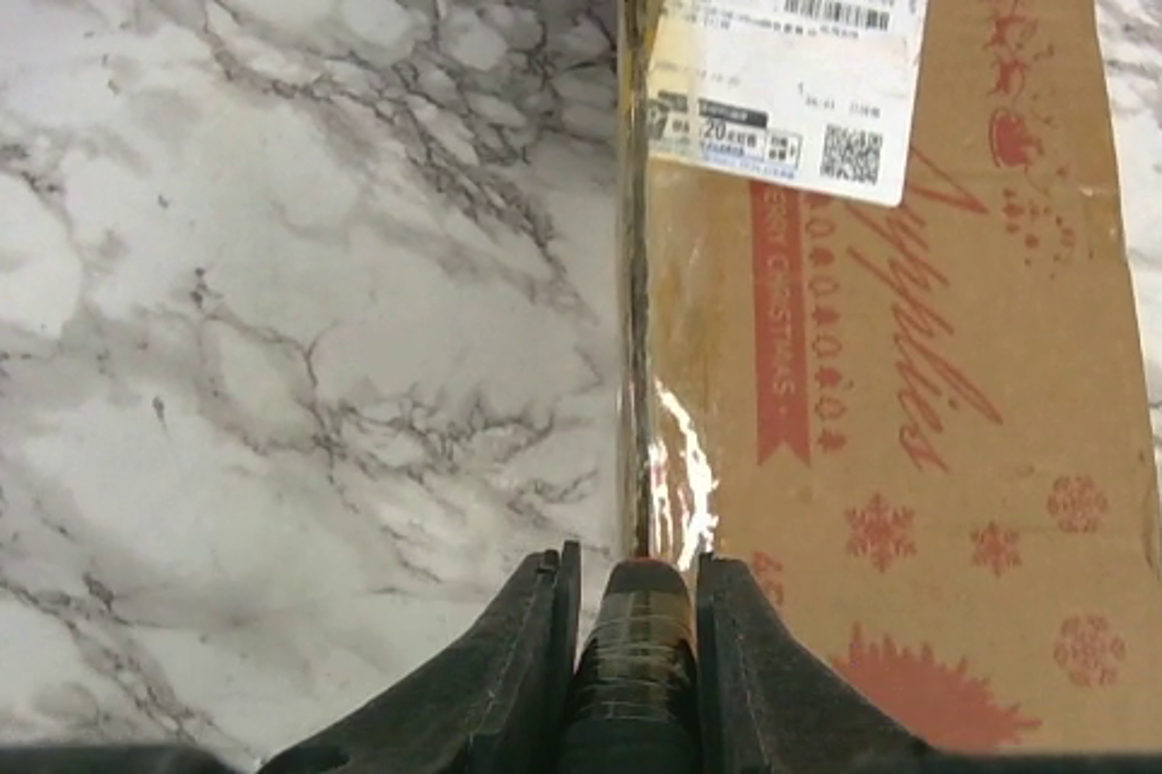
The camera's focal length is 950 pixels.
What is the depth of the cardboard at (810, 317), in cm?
26.0
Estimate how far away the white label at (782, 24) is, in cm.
27.0
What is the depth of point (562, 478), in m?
0.357
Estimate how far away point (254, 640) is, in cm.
33.3
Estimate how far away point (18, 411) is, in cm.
34.0
